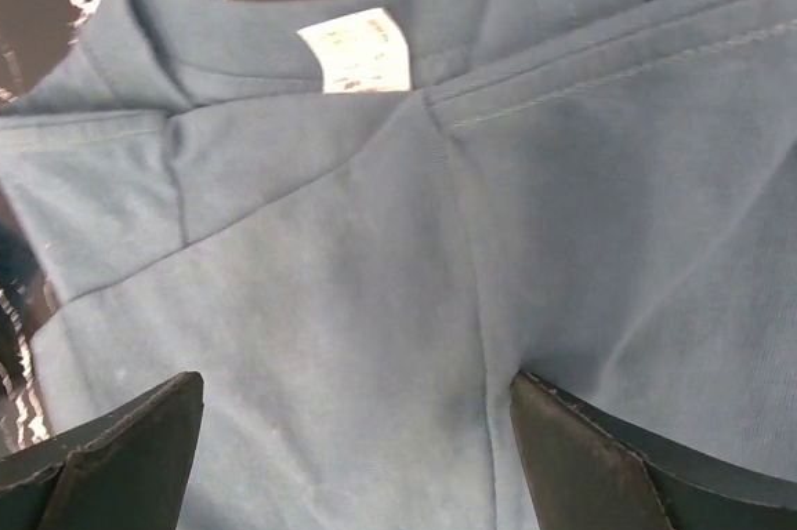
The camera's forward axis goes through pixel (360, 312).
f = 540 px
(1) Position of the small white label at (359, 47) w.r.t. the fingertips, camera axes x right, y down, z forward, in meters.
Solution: 0.002, -0.093, 0.001
